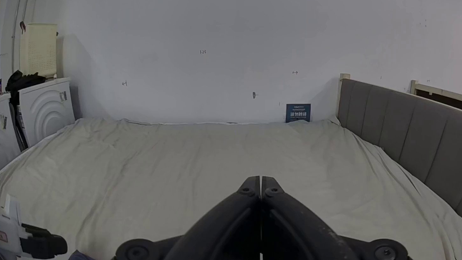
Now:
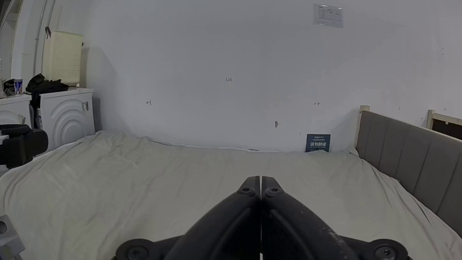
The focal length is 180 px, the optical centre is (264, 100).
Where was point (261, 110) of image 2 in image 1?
[238, 81]
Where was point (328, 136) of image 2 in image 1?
[308, 105]
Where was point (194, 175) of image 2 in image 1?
[170, 151]
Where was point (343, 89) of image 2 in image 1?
[322, 58]
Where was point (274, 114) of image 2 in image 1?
[251, 85]
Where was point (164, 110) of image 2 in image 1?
[140, 89]
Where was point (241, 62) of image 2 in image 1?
[215, 33]
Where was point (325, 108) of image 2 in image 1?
[304, 77]
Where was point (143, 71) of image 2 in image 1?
[117, 52]
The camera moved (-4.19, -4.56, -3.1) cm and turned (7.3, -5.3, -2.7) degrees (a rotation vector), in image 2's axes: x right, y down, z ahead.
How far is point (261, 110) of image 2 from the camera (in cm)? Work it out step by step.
In image 1: (238, 81)
Lens distortion: small
Without the rotation = (238, 81) rotated by (-7.3, 5.3, 2.7) degrees = (255, 103)
Disparity in y = 103 − 110 = -7 px, too small to triangulate
Depth ≈ 120.8 cm
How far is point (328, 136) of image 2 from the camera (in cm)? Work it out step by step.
In image 1: (308, 105)
Lens distortion: small
Without the rotation = (308, 105) rotated by (-7.3, 5.3, 2.7) degrees = (326, 131)
Disparity in y = 131 − 136 = -5 px, too small to triangulate
Depth ≈ 122.0 cm
